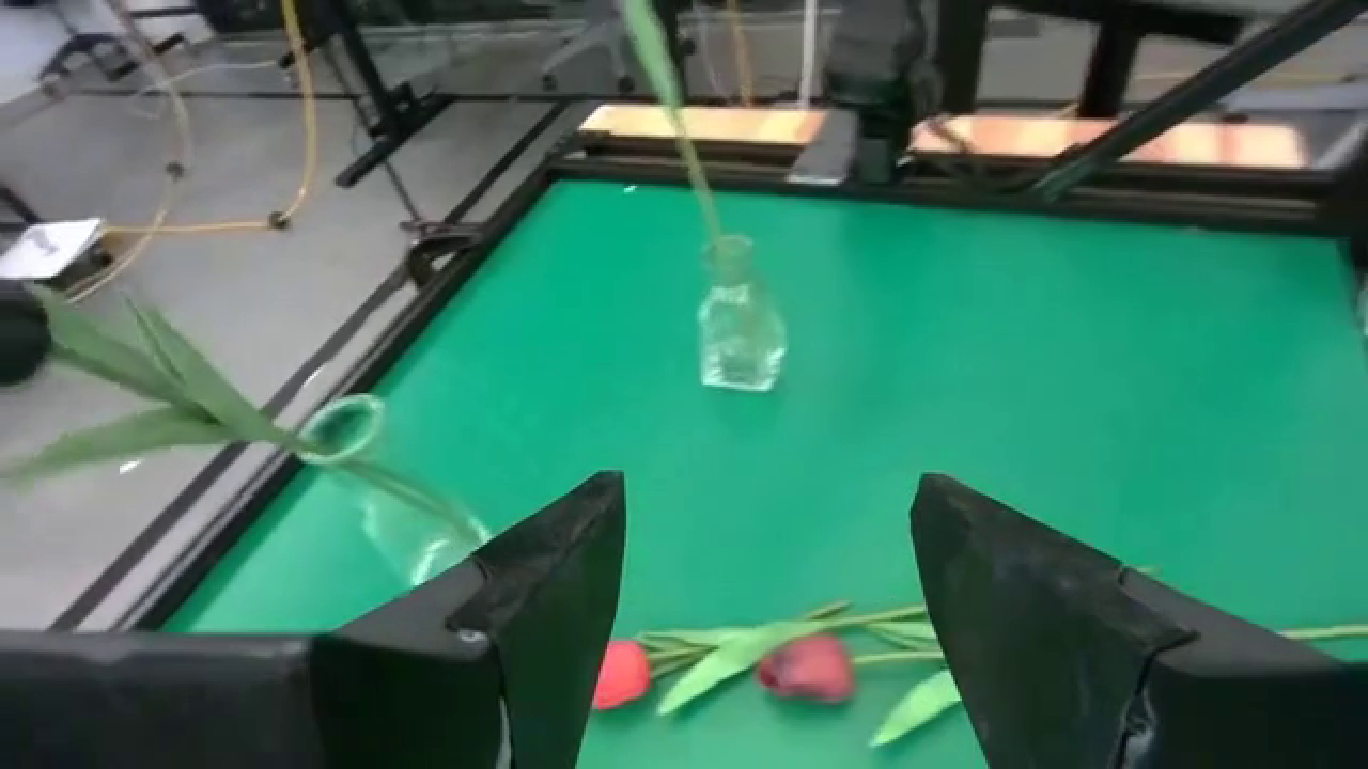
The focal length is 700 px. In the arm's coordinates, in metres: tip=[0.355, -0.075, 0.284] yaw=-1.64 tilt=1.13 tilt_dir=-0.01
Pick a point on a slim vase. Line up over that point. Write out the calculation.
Slim vase: at (742, 338)
Where the gripper would land: below the image
Gap right in the image ≈ -0.004 m
Gap up in the image ≈ 0.312 m
Image right, in the arm's axes = (cos(yaw), sin(yaw)) = (cos(-1.64), sin(-1.64)) = (-0.069, -0.998)
Image up, in the arm's axes = (-sin(yaw), cos(yaw)) = (0.998, -0.069)
Move = gap right × image right + gap up × image up = -0.004 × (-0.069, -0.998) + 0.312 × (0.998, -0.069) = (0.312, -0.018) m
Target = tip + move = (0.355, -0.075) + (0.312, -0.018) = (0.667, -0.093) m
Length of the move = √(0.312² + (-0.018)²) = 0.313 m
Lined up already (within 0.02 m)? 0.313 ≥ 0.02, so no
